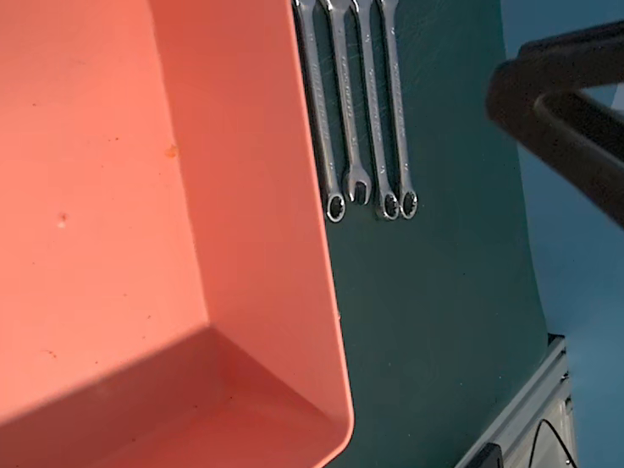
Can you tell how far the spot at (554, 466) is from the camera? Tell me briefly.
The depth is 68 centimeters.
How far away from the viewer does the spot at (339, 438) sit? Tell me briefly.
The depth is 26 centimeters.
Compute the depth of the spot at (58, 101) in camera coordinates. Tell me briefly.
Estimated at 24 centimeters.
Order the spot at (41, 297) and the spot at (176, 126) by distance to the camera: which is closest? Tell me briefly.
the spot at (41, 297)
What is the distance between the camera and the spot at (415, 445)? Tell me briefly.
The spot at (415, 445) sits about 46 centimeters away.
So how far is the spot at (58, 101) from the spot at (41, 297)? Tell me briefly.
Somewhere around 8 centimeters.
What's the camera's distance to the spot at (168, 125)? Tell me briefly.
It's 28 centimeters away.
What is the true 3D distance from the spot at (554, 466) to the spot at (168, 125)? Tell me briefly.
About 61 centimeters.
